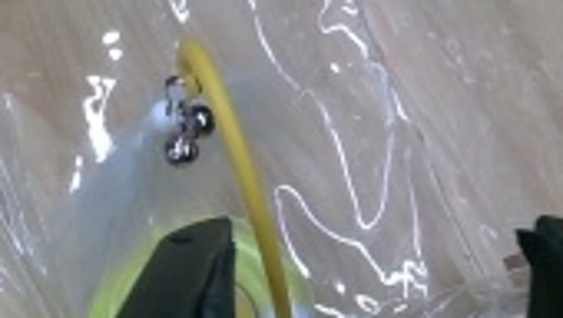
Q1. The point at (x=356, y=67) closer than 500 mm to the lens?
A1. Yes.

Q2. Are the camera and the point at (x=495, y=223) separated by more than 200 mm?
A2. Yes.

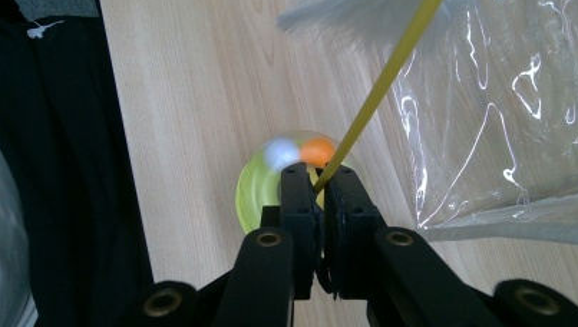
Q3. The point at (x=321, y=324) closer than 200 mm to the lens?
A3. No.

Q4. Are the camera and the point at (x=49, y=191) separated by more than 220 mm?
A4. Yes.

